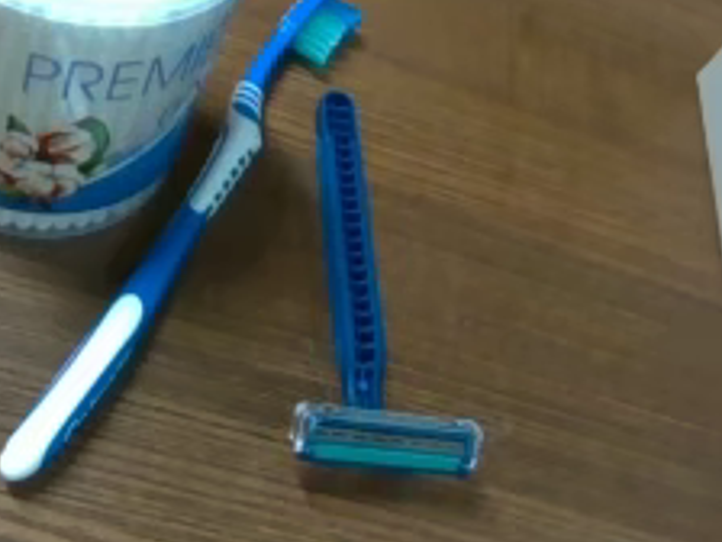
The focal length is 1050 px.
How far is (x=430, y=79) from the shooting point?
33.2cm

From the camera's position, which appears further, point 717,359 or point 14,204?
point 717,359

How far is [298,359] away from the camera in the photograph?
0.26 meters

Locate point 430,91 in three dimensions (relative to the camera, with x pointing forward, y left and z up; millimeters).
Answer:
(328, -21, 56)

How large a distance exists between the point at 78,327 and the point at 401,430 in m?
0.08

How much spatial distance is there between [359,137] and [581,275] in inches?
2.96

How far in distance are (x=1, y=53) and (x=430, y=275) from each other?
13.5 cm

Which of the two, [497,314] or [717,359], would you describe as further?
[717,359]

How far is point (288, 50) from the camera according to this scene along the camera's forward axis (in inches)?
12.07

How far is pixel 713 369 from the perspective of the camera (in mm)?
307

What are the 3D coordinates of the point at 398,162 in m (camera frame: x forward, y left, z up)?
(0.307, -0.010, 0.032)

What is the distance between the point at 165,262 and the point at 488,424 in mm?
89

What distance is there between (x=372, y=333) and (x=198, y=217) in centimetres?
5.2

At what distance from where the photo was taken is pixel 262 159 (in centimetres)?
28.9

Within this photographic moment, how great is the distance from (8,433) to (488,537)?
4.39 inches

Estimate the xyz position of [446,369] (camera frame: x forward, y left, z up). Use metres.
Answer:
(0.273, -0.021, -0.024)

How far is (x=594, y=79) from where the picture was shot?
363 mm

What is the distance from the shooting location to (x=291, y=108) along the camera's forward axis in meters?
0.30

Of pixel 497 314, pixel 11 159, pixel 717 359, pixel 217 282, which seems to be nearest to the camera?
pixel 11 159

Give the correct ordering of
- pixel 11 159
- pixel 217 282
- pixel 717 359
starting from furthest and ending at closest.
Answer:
pixel 717 359
pixel 217 282
pixel 11 159

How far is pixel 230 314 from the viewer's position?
0.26m

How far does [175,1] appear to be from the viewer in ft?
0.65
